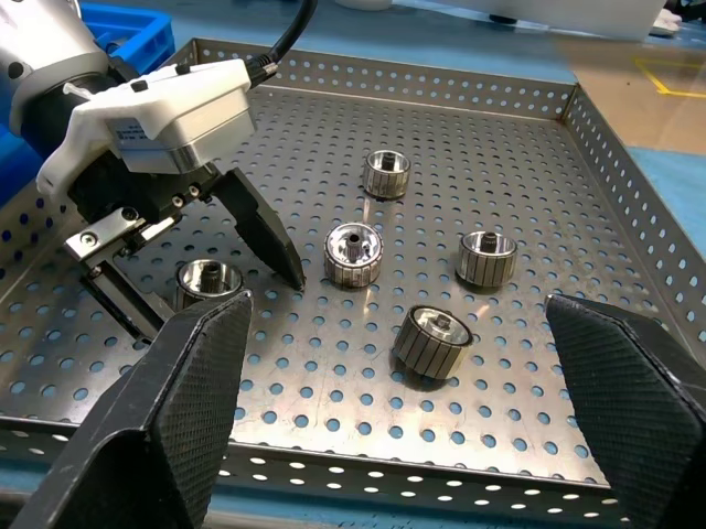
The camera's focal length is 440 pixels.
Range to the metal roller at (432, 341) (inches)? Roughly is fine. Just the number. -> 8
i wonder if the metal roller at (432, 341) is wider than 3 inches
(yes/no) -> No
